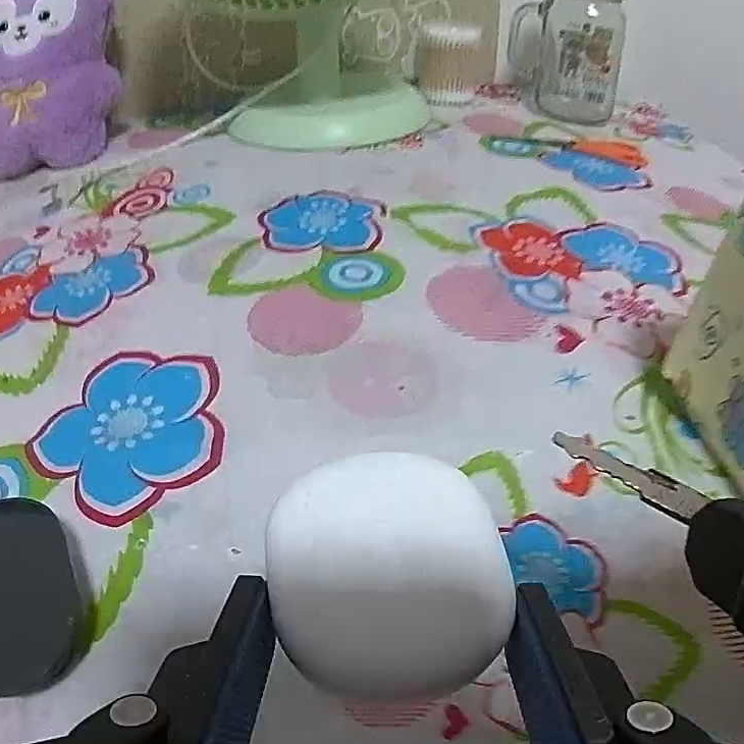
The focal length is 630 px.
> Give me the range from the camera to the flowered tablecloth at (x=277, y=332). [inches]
10.9 in
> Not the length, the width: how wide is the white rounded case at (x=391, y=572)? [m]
0.045 m
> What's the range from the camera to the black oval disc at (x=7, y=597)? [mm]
165 mm
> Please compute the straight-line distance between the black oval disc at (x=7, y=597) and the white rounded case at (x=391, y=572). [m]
0.133 m
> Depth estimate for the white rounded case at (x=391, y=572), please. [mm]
110 mm
